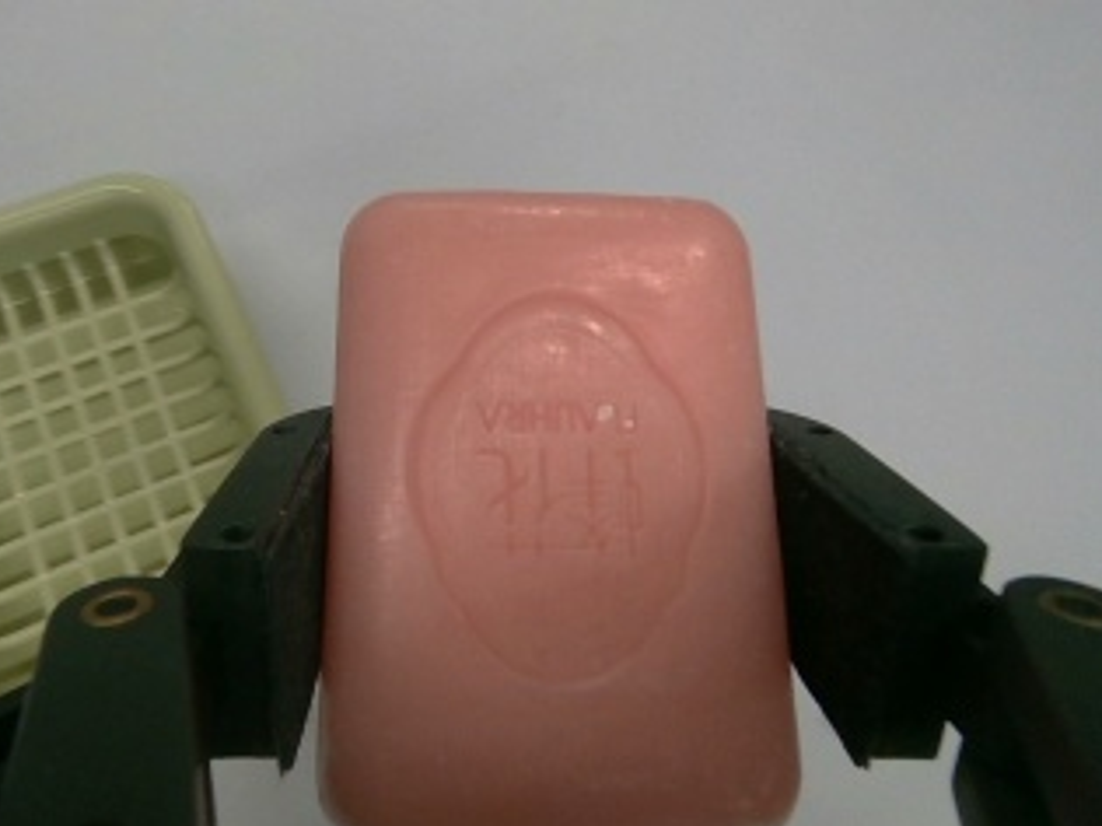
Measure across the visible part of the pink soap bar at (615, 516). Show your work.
Physical size ~ 4.4 cm
Endpoints: (333, 513), (770, 518)
Size in the image = sqrt((770 - 333)**2 + (518 - 513)**2) = 437 px
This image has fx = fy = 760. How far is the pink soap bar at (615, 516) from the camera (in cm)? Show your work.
Distance from the camera = focal length * physical size / size in the image = 760 * 4.4 / 437 = 7.7 cm
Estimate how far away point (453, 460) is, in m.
0.07
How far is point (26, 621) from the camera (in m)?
0.16
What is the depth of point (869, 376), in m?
0.21
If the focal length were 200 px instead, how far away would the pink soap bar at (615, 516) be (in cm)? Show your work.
Distance from the camera = focal length * physical size / size in the image = 200 * 4.4 / 437 = 2.0 cm
